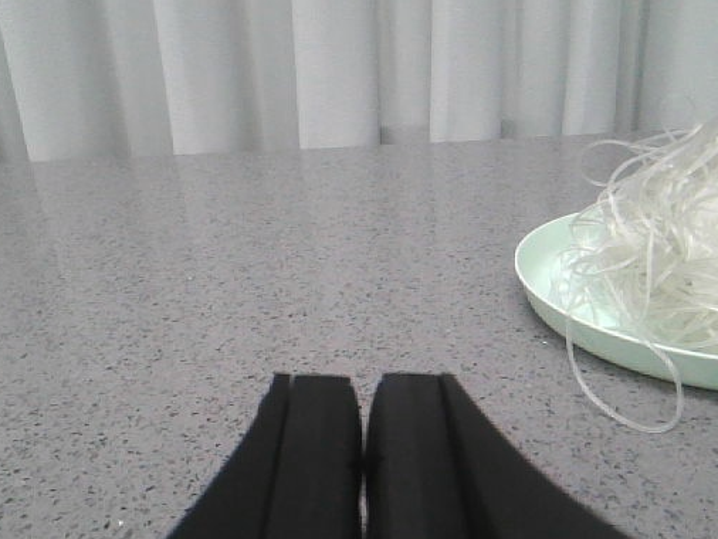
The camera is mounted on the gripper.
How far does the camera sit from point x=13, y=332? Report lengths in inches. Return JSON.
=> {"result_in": 14.7}
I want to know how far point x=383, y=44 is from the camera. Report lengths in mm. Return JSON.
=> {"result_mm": 722}
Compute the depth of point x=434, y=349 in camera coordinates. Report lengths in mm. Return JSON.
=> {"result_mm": 327}
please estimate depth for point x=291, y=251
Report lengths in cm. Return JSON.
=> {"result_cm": 45.7}
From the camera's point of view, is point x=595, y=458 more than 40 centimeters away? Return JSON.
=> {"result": false}
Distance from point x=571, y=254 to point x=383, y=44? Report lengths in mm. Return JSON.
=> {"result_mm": 402}
